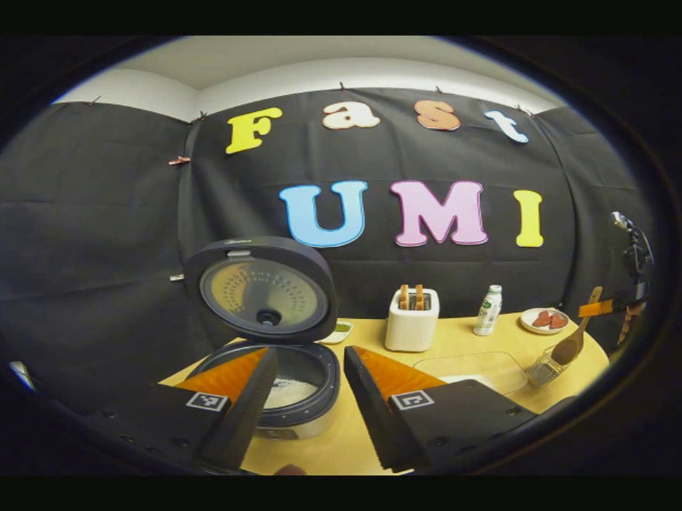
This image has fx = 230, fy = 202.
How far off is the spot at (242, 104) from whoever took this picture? Close to 78.2 cm.
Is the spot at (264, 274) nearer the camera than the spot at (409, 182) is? Yes.
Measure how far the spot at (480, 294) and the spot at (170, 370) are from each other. Roughly 142.9 cm.
